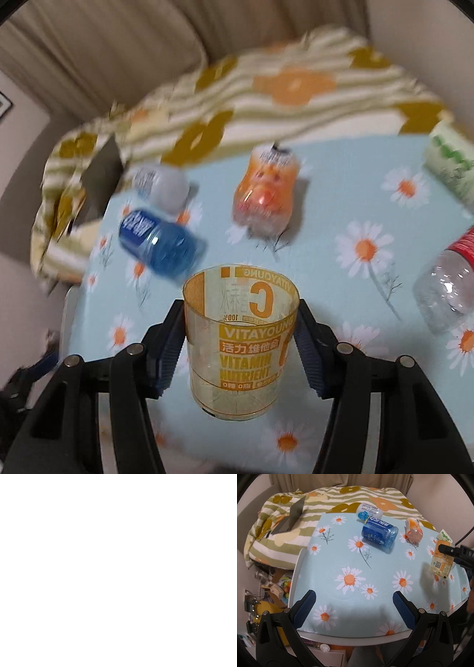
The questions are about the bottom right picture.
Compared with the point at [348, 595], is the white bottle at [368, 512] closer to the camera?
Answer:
Nope.
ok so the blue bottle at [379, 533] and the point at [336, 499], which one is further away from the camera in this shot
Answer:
point at [336, 499]
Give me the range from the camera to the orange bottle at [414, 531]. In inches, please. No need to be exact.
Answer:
9
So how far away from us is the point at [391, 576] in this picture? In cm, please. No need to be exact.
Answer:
21
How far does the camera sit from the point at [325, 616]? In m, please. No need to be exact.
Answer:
0.16
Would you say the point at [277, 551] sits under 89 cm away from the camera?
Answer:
Yep.
